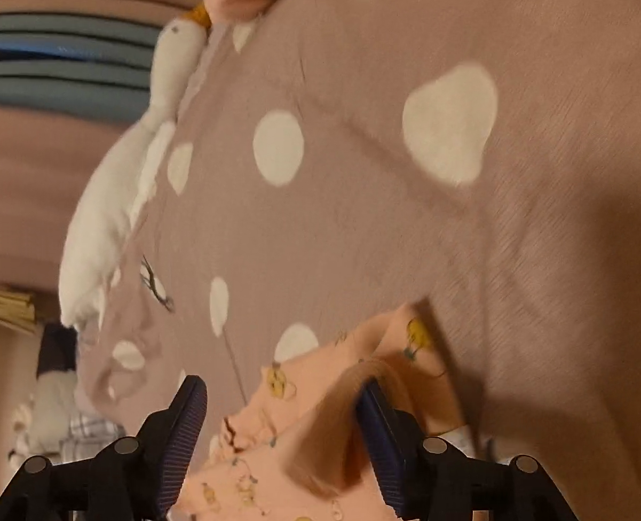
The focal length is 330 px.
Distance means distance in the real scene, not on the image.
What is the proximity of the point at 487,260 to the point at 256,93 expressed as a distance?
0.899ft

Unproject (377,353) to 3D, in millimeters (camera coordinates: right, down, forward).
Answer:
(29, 45, 158)

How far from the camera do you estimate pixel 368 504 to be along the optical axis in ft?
0.418

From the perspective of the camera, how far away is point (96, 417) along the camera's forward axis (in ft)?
2.947

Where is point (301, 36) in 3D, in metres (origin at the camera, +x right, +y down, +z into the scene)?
(-0.011, -0.205, 0.250)

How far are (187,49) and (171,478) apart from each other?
2.759 feet

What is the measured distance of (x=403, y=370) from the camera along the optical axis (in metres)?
0.141

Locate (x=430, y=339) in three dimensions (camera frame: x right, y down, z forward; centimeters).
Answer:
(5.0, 3.4, 14.0)

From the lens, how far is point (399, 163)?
182 millimetres

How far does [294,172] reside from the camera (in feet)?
0.925

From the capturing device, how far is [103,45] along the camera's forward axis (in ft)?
2.392

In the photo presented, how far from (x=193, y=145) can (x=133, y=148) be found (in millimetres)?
357

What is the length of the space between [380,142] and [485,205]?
89mm

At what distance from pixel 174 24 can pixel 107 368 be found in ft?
2.750

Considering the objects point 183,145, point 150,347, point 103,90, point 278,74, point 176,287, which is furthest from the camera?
point 103,90

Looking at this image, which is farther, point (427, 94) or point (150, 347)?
point (150, 347)

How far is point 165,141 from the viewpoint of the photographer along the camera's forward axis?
541mm

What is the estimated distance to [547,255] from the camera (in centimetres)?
10.5

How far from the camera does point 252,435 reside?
252 mm

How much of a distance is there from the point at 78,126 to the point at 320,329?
4.014ft

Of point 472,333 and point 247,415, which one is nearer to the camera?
point 472,333

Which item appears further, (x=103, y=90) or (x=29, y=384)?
(x=29, y=384)

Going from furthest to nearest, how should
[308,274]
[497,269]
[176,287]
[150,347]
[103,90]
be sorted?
[103,90] → [150,347] → [176,287] → [308,274] → [497,269]
